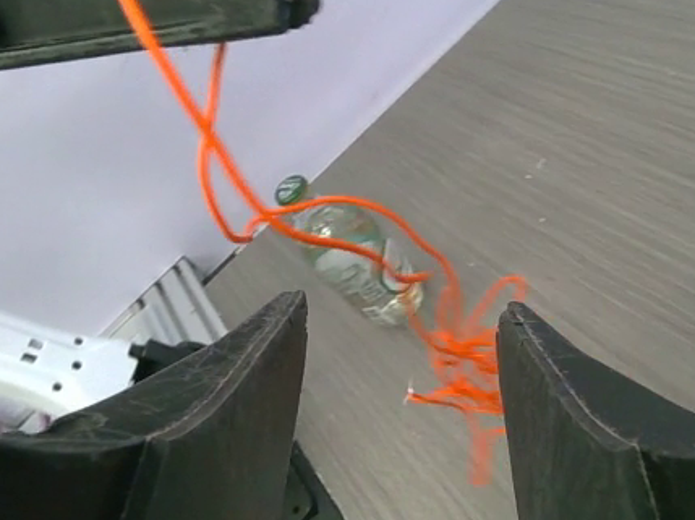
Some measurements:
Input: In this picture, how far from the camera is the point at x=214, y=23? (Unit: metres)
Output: 0.126 m, roughly.
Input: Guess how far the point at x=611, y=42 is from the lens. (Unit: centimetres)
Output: Approximately 61.2 cm.
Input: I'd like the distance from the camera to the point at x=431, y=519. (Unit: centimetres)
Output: The depth is 45.1 cm.
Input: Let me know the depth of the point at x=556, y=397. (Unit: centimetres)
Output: It's about 8.9 cm away.
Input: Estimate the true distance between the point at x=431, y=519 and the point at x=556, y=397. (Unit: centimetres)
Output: Close to 39.9 cm.
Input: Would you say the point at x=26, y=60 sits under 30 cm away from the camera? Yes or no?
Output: Yes.
